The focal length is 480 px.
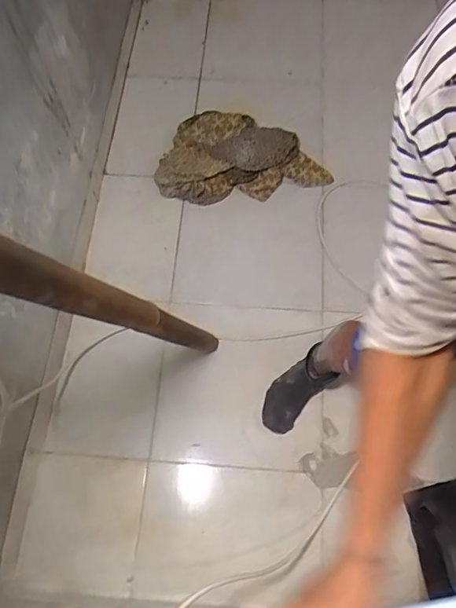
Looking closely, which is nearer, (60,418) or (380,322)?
(380,322)

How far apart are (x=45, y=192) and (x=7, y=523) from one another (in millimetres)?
723

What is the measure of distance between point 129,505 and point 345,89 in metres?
1.385

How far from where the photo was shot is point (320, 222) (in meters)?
1.359

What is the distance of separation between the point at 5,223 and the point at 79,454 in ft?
1.844

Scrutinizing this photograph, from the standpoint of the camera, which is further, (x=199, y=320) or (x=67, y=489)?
(x=199, y=320)

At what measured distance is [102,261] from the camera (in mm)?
1275

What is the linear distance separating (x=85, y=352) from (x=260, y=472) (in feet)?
1.677

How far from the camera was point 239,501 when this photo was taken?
1087 millimetres

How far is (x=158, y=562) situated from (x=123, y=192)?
1.005m

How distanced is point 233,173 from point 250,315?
42.7 centimetres

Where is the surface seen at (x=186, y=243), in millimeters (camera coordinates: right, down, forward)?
(-116, -169, 1334)

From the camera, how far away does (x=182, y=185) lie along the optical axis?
1.367 metres

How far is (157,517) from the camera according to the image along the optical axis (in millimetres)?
1082

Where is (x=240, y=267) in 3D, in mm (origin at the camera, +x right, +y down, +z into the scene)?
(34, -102, 1333)

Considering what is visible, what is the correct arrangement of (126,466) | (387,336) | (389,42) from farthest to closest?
(389,42) > (126,466) > (387,336)

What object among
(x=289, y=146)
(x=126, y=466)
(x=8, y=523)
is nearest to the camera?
(x=8, y=523)

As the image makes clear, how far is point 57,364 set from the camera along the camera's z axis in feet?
3.711

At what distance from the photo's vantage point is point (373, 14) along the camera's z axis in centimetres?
155.2

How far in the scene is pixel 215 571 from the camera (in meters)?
1.019

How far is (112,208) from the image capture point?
1.396 meters

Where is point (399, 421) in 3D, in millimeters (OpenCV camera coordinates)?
(155, 106, 428)
